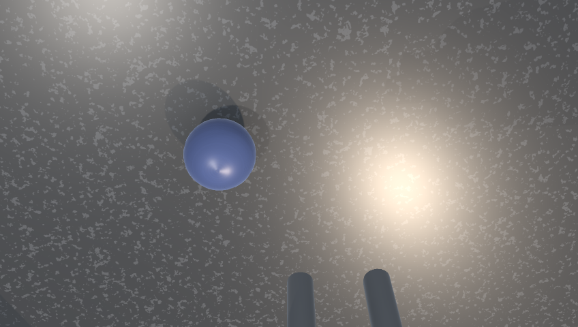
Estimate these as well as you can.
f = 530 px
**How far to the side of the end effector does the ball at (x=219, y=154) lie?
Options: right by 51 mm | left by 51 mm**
left by 51 mm

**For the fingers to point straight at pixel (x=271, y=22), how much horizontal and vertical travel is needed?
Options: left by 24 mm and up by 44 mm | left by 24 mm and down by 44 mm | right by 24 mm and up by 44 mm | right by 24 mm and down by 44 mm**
left by 24 mm and up by 44 mm

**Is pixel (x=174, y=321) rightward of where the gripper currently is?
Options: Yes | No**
No

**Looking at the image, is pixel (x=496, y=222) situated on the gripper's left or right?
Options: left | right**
right

